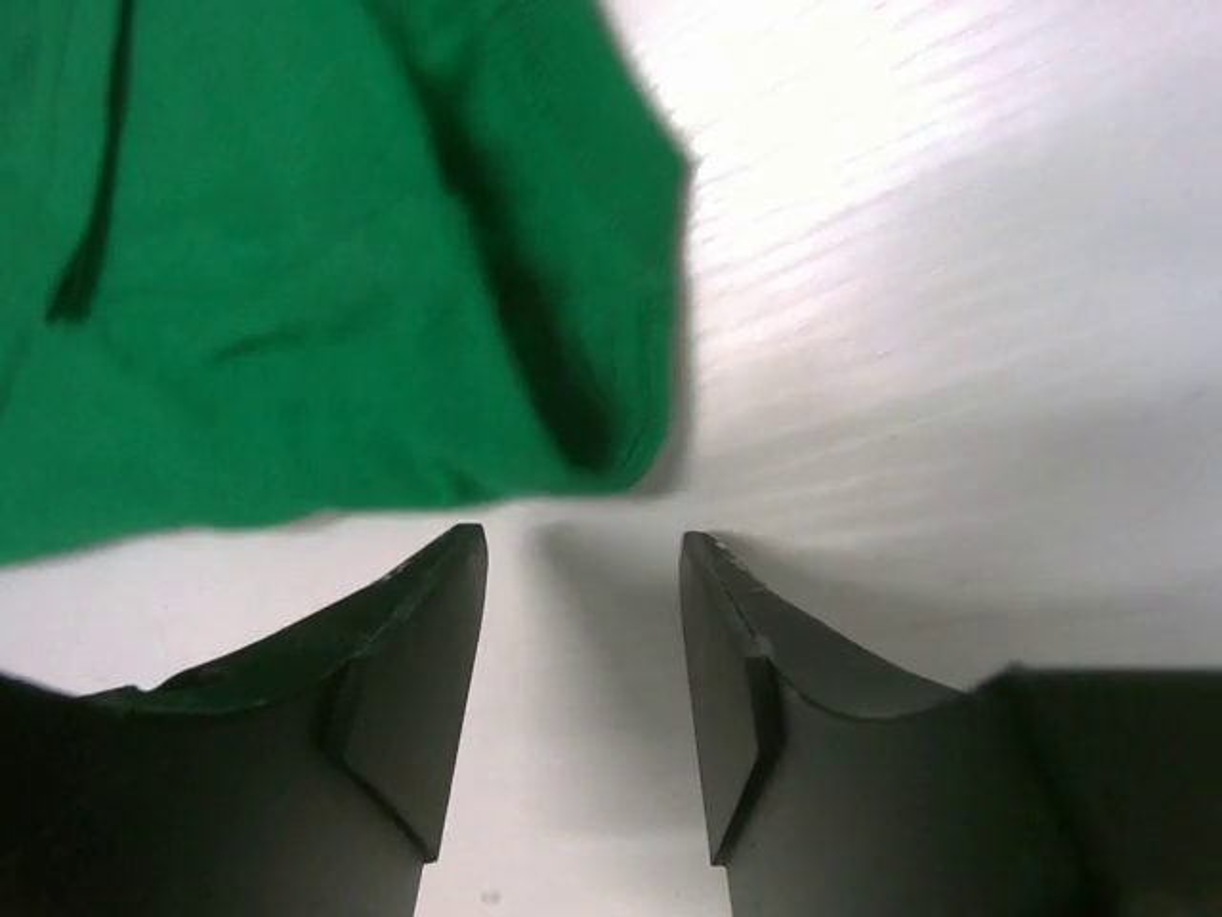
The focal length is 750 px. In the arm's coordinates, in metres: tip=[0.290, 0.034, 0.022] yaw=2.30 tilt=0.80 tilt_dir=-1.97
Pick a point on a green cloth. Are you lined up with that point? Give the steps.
Green cloth: at (340, 262)
Going straight down, the gripper lands at: (605, 537)
Offset right in the picture ≈ -0.063 m
Offset up in the picture ≈ 0.059 m
Picture right, in the arm's axes = (cos(yaw), sin(yaw)) = (cos(2.30), sin(2.30)) = (-0.666, 0.746)
Picture up, in the arm's axes = (-sin(yaw), cos(yaw)) = (-0.746, -0.666)
Move = offset right · picture right + offset up · picture up = -0.063 · (-0.666, 0.746) + 0.059 · (-0.746, -0.666) = (-0.002, -0.086) m
New position = tip + move = (0.290, 0.034) + (-0.002, -0.086) = (0.288, -0.052) m
Length of the move = √((-0.002)² + (-0.086)²) = 0.086 m
Lined up (within 0.02 m)? 0.086 ≥ 0.02, so no
